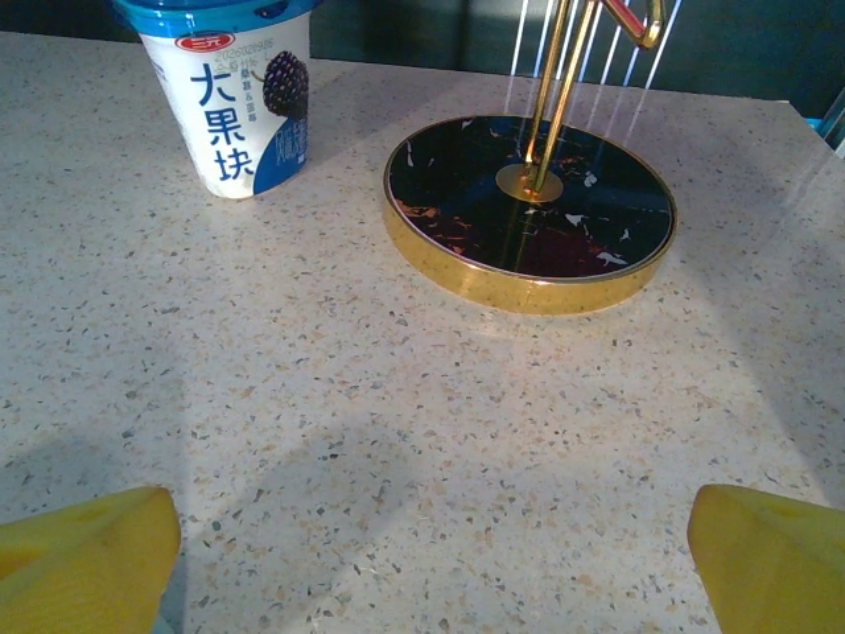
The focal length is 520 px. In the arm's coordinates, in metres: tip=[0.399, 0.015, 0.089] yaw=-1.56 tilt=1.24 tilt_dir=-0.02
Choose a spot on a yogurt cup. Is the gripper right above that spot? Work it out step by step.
Yogurt cup: at (239, 98)
Going straight down, the gripper lands at: (410, 630)
Gap right in the picture ≈ -0.087 m
Gap up in the picture ≈ 0.199 m
Picture right, in the arm's axes = (cos(yaw), sin(yaw)) = (cos(-1.56), sin(-1.56)) = (0.011, -1.000)
Picture up, in the arm's axes = (-sin(yaw), cos(yaw)) = (1.000, 0.011)
Move = gap right × picture right + gap up × picture up = -0.087 × (0.011, -1.000) + 0.199 × (1.000, 0.011) = (0.198, 0.089) m
Goal = tip + move = (0.399, 0.015) + (0.198, 0.089) = (0.597, 0.104) m
Distance to move = √(0.198² + 0.089²) = 0.217 m
Lined up (within 0.02 m)? 0.217 ≥ 0.02, so no
